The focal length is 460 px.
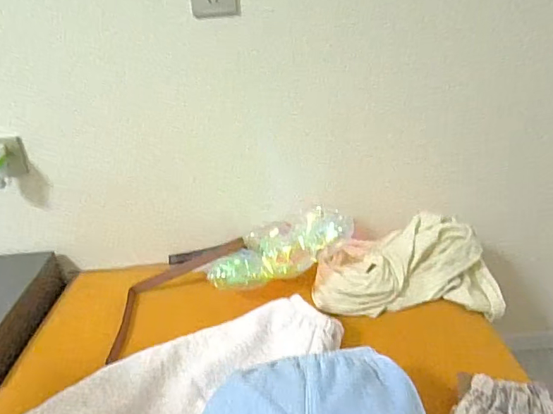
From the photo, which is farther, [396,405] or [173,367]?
[173,367]

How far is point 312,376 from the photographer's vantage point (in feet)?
1.787

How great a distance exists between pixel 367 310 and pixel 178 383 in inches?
13.78

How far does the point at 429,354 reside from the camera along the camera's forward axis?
73.1 centimetres

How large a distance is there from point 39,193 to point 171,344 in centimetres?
51.6

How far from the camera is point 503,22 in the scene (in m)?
1.299

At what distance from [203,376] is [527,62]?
117.3cm

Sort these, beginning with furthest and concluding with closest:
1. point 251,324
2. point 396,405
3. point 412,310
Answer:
point 412,310 > point 251,324 > point 396,405

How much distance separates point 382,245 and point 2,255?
972mm

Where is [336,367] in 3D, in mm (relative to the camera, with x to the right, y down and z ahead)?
(72, 195, 561)

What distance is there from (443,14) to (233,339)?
1186 millimetres

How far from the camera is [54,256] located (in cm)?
102.9

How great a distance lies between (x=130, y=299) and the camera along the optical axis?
0.900 m

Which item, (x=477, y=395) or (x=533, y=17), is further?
(x=533, y=17)

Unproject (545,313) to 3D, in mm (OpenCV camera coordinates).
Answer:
(765, 305, 1347)

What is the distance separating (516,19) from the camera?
1.269m

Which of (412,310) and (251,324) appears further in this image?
(412,310)

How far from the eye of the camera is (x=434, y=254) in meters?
0.885

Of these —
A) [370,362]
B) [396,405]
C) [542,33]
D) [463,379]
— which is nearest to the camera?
[396,405]

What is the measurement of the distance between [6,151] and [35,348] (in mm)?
404

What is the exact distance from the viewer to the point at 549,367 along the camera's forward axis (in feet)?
4.378

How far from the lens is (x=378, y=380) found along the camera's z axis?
0.545m

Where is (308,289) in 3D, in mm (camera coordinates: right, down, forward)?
(61, 158, 889)
